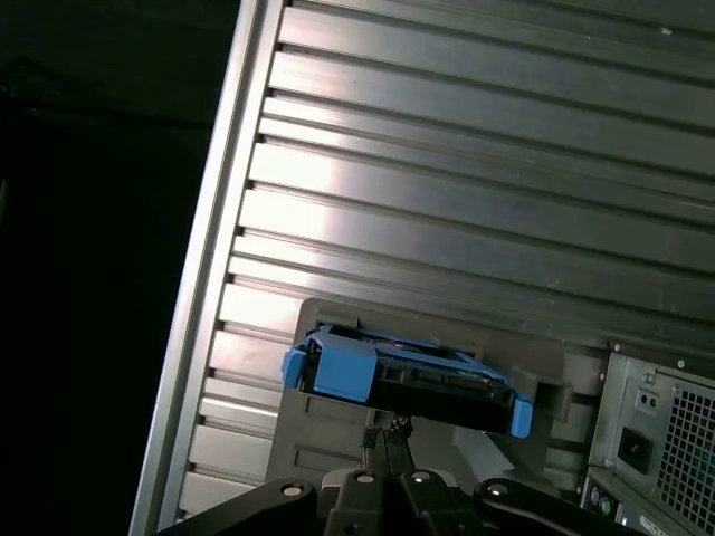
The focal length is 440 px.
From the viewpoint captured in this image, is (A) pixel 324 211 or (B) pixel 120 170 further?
(B) pixel 120 170

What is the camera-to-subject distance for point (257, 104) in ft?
1.201

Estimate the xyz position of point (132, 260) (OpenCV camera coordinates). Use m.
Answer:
(-0.610, -0.033, 1.190)

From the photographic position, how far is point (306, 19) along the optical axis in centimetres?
36.8

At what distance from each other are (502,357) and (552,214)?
125 millimetres

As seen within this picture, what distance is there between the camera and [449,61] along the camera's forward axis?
0.366 metres

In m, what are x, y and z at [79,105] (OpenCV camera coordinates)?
(-0.768, -0.463, 1.208)

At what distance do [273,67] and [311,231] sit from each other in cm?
14.2

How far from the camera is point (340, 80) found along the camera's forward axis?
367mm

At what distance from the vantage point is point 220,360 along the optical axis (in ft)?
1.190

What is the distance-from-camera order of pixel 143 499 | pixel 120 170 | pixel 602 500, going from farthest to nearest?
pixel 120 170, pixel 143 499, pixel 602 500

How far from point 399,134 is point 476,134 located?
0.064 m

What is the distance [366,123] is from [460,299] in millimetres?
165

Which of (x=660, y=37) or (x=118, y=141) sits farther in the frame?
(x=118, y=141)

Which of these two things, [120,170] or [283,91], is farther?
[120,170]

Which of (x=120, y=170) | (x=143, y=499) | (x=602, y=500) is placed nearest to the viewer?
(x=602, y=500)

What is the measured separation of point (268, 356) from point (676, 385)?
11.61 inches

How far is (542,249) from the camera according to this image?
0.362 metres

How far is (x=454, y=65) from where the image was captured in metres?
0.365

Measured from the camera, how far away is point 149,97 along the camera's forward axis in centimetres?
120.4

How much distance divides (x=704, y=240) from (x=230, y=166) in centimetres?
39.8

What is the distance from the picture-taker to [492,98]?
0.365 m

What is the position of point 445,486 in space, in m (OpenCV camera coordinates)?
(0.022, 0.054, 0.110)
